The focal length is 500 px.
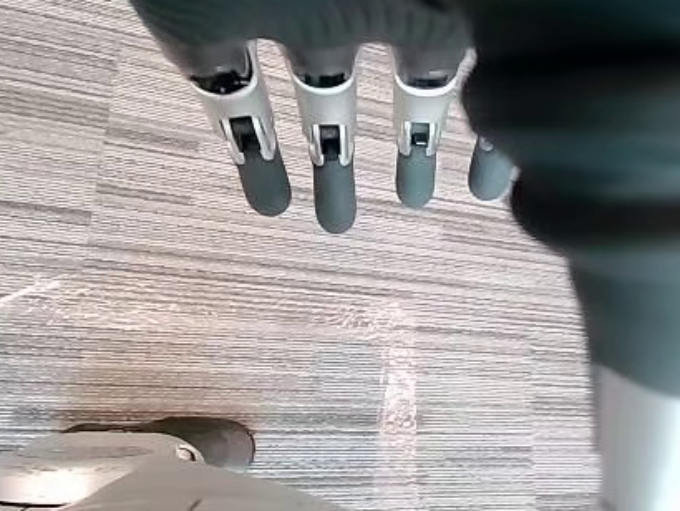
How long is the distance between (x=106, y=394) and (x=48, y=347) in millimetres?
73

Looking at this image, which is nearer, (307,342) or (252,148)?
(252,148)

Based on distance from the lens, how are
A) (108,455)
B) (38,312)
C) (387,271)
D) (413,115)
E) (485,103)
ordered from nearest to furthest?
(485,103)
(413,115)
(108,455)
(38,312)
(387,271)

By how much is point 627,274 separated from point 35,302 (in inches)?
23.28

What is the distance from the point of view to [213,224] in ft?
1.919

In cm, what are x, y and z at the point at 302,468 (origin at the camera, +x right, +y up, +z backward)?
(-4.2, -23.7, -54.7)

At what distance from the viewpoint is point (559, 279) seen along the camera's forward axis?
2.256ft

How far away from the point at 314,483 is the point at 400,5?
0.553 metres

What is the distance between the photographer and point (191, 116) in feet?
1.997

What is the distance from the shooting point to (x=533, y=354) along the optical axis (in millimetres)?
649

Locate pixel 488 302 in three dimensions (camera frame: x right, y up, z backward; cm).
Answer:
(19.7, -6.3, -64.9)

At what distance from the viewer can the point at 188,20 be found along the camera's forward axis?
0.086 m

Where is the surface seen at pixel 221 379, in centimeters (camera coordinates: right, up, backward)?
(-12.9, -13.5, -54.9)

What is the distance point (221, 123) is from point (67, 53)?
555mm

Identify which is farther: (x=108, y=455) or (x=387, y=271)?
(x=387, y=271)

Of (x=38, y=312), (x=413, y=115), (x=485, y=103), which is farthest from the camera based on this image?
(x=38, y=312)

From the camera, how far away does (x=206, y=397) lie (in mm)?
542

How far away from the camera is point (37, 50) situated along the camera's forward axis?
585 mm

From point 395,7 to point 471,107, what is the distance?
0.079 feet

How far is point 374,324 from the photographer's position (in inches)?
23.75

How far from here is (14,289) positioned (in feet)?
1.734

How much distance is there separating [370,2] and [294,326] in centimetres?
52.0

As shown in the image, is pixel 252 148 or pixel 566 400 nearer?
pixel 252 148
